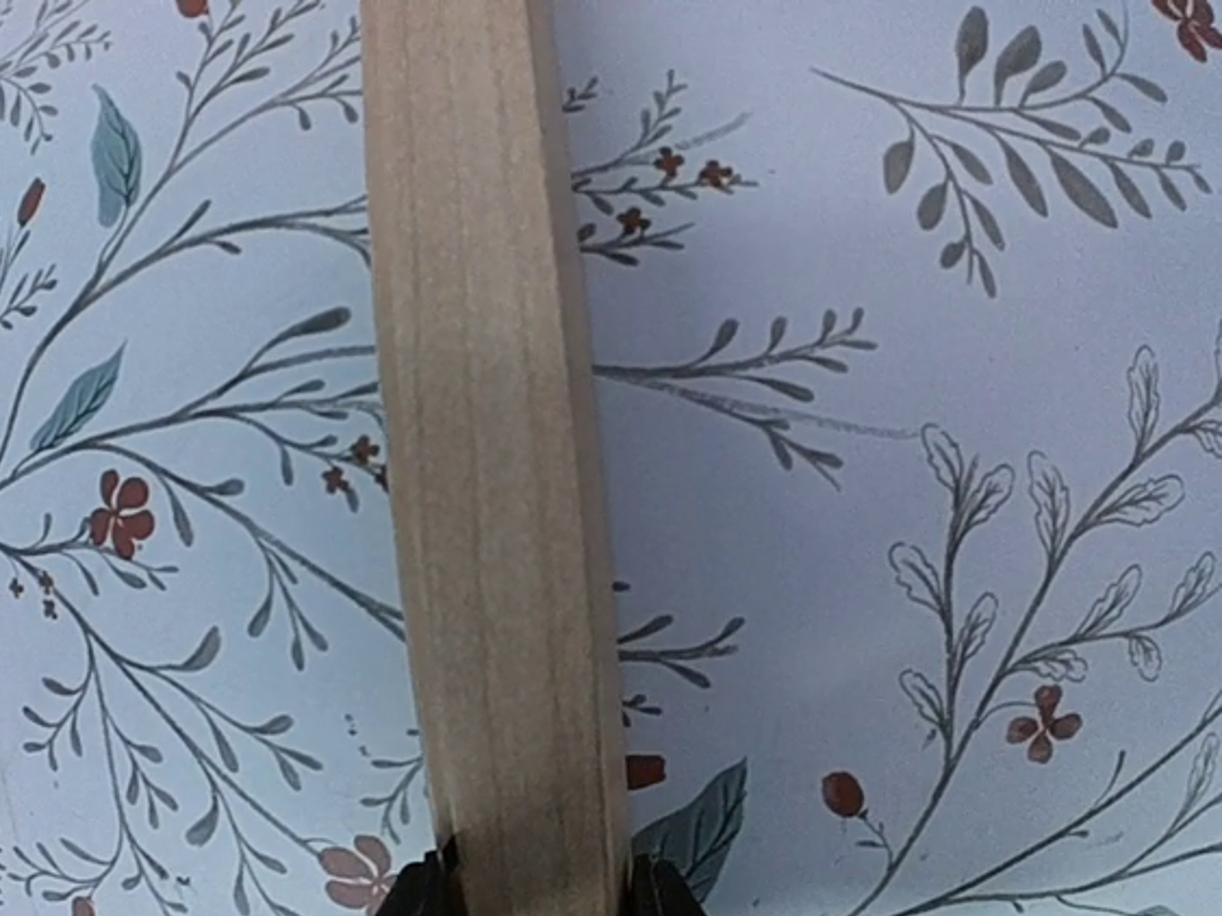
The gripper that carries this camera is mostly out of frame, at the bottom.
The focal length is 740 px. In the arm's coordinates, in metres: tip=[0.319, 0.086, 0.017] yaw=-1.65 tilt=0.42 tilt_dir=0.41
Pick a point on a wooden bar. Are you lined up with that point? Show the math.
Wooden bar: pixel (476, 261)
Spot straight below the gripper: (556, 856)
Error right in the picture ~ -0.002 m
Error up in the picture ~ 0.081 m
Picture right, in the arm's axes = (cos(yaw), sin(yaw)) = (cos(-1.65), sin(-1.65)) = (-0.079, -0.997)
Picture up, in the arm's axes = (-sin(yaw), cos(yaw)) = (0.997, -0.079)
Move = error right * picture right + error up * picture up = -0.002 * (-0.079, -0.997) + 0.081 * (0.997, -0.079) = (0.081, -0.004) m
Target = tip + move = (0.319, 0.086) + (0.081, -0.004) = (0.400, 0.082) m
Distance to move = sqrt(0.081**2 + (-0.004)**2) = 0.081 m
Lined up (within 0.02 m)? 0.081 >= 0.02, so no
